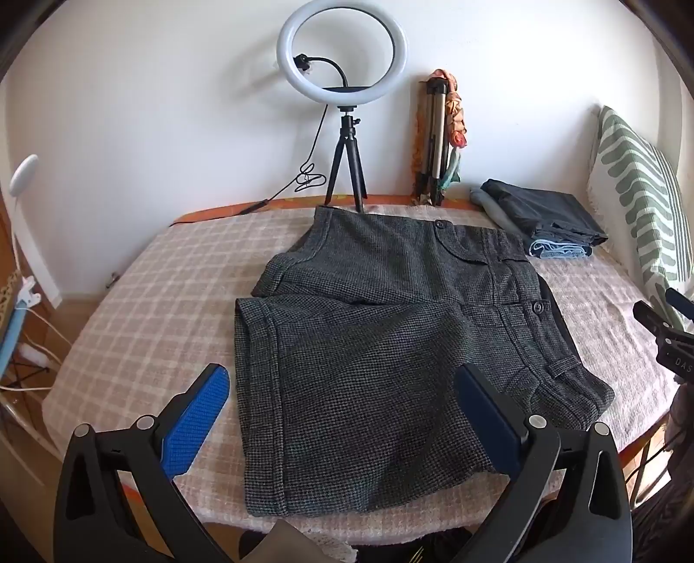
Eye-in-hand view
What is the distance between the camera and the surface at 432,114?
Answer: I'd estimate 44.7 cm.
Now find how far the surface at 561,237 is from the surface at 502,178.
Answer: Around 24.7 cm.
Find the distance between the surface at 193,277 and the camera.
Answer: The depth is 37.2 cm.
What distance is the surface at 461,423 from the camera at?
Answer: The surface at 461,423 sits about 16.3 cm away.
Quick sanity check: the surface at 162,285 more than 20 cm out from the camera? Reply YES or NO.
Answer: YES
